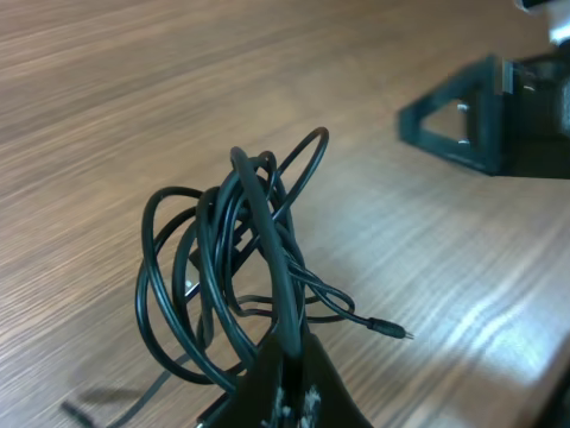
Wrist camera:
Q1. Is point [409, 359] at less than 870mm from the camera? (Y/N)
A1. Y

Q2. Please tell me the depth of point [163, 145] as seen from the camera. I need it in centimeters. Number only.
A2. 36.0

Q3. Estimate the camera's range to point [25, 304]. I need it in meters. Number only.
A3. 0.287

